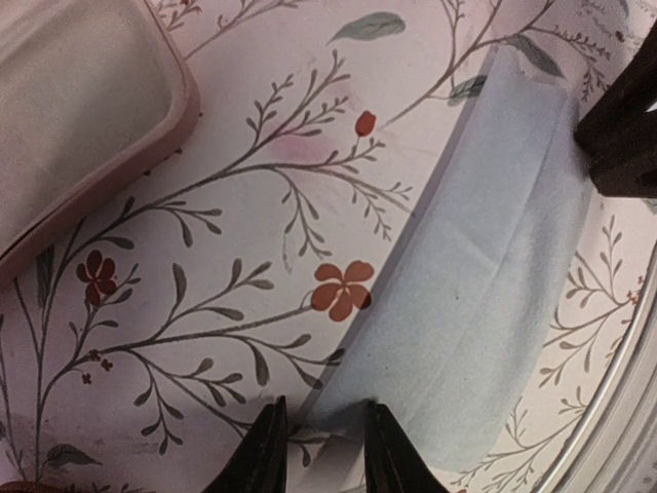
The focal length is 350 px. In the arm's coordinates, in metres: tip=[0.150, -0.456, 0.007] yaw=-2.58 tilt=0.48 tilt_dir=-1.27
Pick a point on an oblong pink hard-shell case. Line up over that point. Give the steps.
Oblong pink hard-shell case: pixel (99, 91)
Where the gripper would land: (325, 414)
Offset right in the picture ≈ -0.070 m
Offset up in the picture ≈ 0.099 m
Picture right, in the arm's axes = (cos(yaw), sin(yaw)) = (cos(-2.58), sin(-2.58)) = (-0.846, -0.533)
Picture up, in the arm's axes = (-sin(yaw), cos(yaw)) = (0.533, -0.846)
Move = offset right · picture right + offset up · picture up = -0.070 · (-0.846, -0.533) + 0.099 · (0.533, -0.846) = (0.112, -0.046) m
Goal = tip + move = (0.150, -0.456) + (0.112, -0.046) = (0.262, -0.502) m
Length of the move = √(0.112² + (-0.046)²) = 0.121 m
Already lined up (within 0.02 m)? 0.121 ≥ 0.02, so no
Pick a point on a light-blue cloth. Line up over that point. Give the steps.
Light-blue cloth: pixel (446, 348)
Where the gripper would land: (325, 414)
Offset right in the picture ≈ 0.037 m
Offset up in the picture ≈ 0.019 m
Picture right, in the arm's axes = (cos(yaw), sin(yaw)) = (cos(-2.58), sin(-2.58)) = (-0.846, -0.533)
Picture up, in the arm's axes = (-sin(yaw), cos(yaw)) = (0.533, -0.846)
Move = offset right · picture right + offset up · picture up = 0.037 · (-0.846, -0.533) + 0.019 · (0.533, -0.846) = (-0.021, -0.036) m
Goal = tip + move = (0.150, -0.456) + (-0.021, -0.036) = (0.129, -0.492) m
Length of the move = √((-0.021)² + (-0.036)²) = 0.042 m
Already lined up (within 0.02 m)? 0.042 ≥ 0.02, so no
